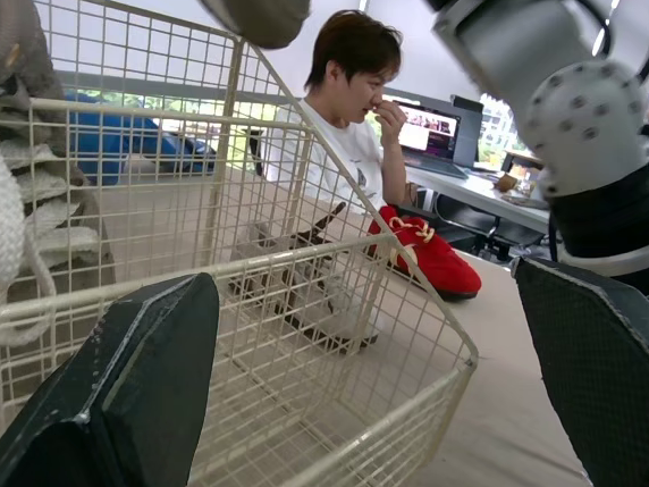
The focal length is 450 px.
the point at (634, 485) depth estimate - 6 centimeters
camera depth of the point at (163, 319) - 7 centimeters
depth margin the point at (328, 413) over the point at (466, 59) - 6 centimeters
range delta the point at (527, 26) minus the point at (32, 105) - 3 centimeters
measured depth of the point at (199, 308) - 8 centimeters
